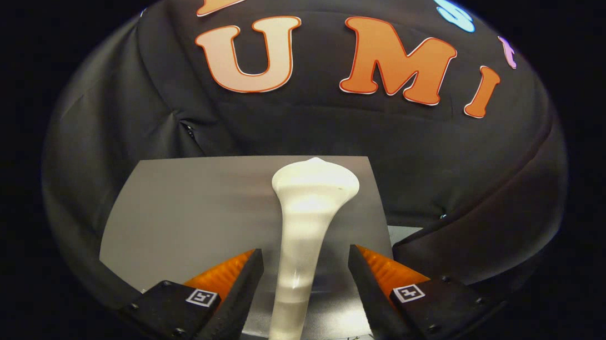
From the camera, how far is pixel (x=381, y=219)?
A. 5.6 inches
B. 8.3 inches
B
between pixel (x=327, y=144) and pixel (x=364, y=254) which is further from camera
A. pixel (x=364, y=254)
B. pixel (x=327, y=144)
B
Estimate how far from the lens pixel (x=300, y=86) is.
A. 20.9 inches
B. 33.5 inches
A
